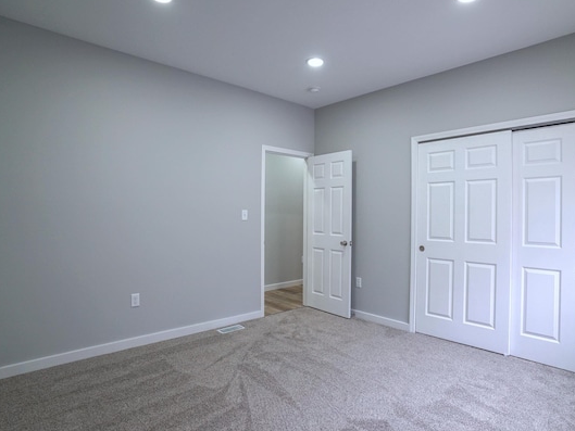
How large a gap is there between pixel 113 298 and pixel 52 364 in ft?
2.14

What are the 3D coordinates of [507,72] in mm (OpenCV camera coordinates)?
(2049, -1337, 2978)

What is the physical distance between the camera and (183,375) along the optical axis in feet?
8.84

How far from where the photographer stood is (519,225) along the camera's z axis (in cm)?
296

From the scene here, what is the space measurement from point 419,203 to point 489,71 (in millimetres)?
1447

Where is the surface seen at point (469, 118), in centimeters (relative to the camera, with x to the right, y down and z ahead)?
(183, -97, 324)

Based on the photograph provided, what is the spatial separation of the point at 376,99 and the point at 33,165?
3.54 metres

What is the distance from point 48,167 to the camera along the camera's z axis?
2.87 meters

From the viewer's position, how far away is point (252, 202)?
4157 millimetres

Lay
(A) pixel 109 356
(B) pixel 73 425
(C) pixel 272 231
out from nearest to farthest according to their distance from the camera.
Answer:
(B) pixel 73 425 → (A) pixel 109 356 → (C) pixel 272 231

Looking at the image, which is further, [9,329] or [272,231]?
[272,231]

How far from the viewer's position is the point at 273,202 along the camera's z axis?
583 cm

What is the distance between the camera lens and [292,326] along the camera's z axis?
12.6 feet

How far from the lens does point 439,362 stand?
2.87m

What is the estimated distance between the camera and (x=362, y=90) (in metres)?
4.02

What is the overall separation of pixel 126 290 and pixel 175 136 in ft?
5.29

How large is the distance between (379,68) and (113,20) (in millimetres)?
2429

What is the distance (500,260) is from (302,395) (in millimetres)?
2186

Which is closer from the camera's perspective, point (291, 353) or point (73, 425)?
point (73, 425)

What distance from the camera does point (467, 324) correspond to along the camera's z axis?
3.24 m

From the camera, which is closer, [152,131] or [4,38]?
[4,38]

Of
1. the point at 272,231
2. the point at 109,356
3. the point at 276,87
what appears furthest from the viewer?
the point at 272,231

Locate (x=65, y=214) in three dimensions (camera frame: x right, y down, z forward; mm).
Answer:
(-1887, -11, 2937)
